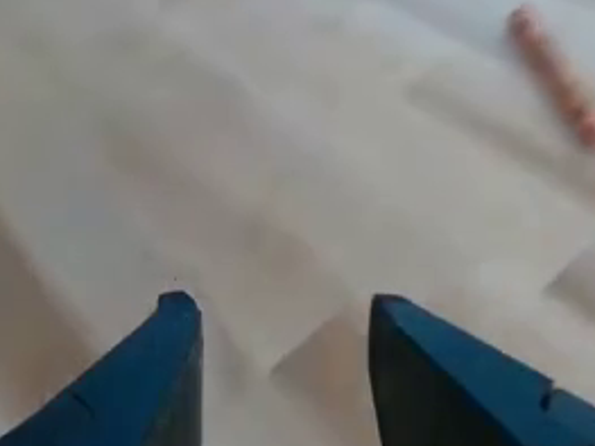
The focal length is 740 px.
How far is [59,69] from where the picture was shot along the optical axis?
402 millimetres

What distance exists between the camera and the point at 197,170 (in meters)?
0.336

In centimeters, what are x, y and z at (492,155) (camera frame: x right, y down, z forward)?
(8.0, -2.9, 31.5)

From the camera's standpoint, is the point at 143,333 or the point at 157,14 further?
the point at 157,14

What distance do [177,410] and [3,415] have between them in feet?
0.748

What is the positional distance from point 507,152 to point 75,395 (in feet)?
0.884

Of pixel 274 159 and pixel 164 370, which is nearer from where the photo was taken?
pixel 164 370

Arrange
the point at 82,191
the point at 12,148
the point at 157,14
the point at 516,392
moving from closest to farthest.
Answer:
the point at 516,392, the point at 82,191, the point at 12,148, the point at 157,14

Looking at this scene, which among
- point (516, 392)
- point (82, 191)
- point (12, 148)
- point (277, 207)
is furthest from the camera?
point (12, 148)

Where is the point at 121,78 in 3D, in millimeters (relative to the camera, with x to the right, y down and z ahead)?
(-96, -78, 388)

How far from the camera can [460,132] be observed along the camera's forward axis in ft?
1.066

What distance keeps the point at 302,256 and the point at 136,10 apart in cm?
21.2

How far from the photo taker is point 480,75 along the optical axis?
0.345 metres

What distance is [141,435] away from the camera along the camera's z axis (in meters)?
0.064

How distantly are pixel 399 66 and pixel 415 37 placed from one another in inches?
0.91

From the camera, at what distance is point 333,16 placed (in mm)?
389

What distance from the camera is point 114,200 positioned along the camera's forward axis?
0.333 m

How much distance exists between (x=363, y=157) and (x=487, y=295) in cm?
8.5

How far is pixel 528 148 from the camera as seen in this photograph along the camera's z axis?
313 mm

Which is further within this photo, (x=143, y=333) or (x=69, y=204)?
(x=69, y=204)

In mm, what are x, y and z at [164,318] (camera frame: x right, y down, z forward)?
(-17, 12, 94)

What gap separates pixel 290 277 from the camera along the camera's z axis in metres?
0.292
